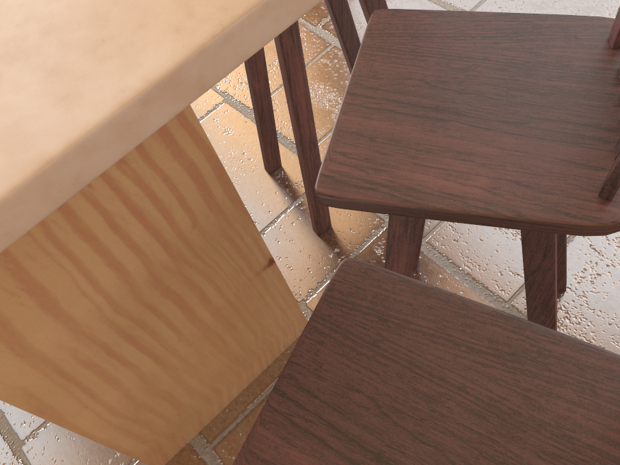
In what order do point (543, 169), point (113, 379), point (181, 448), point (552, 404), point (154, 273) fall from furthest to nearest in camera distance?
point (181, 448), point (113, 379), point (154, 273), point (543, 169), point (552, 404)

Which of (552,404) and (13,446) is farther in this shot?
(13,446)

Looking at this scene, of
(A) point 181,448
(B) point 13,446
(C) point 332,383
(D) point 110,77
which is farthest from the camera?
(B) point 13,446

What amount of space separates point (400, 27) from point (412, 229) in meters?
0.34

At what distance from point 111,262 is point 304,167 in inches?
27.9

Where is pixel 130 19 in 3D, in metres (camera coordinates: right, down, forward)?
(-0.14, -0.17, 0.49)

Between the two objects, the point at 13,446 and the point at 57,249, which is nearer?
the point at 57,249

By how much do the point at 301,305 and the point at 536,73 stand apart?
1.02 m

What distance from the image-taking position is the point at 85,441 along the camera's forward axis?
5.45 ft

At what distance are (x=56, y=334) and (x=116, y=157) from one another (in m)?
0.68

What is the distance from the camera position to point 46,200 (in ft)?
1.45

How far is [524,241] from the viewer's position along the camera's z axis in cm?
96

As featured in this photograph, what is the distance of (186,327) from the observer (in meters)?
1.29

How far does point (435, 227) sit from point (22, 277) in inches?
46.2

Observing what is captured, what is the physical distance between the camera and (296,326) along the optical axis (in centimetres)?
164

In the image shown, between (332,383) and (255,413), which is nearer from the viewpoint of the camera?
(332,383)

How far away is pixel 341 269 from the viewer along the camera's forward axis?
0.79m

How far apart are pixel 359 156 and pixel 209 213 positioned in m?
0.36

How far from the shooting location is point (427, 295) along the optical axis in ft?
2.46

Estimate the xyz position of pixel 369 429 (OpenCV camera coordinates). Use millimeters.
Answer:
(67, 221, 681)

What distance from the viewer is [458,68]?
3.05 feet

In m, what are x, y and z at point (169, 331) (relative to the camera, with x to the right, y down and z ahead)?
(-0.29, 0.20, 1.26)

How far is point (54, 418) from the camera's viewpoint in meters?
1.16
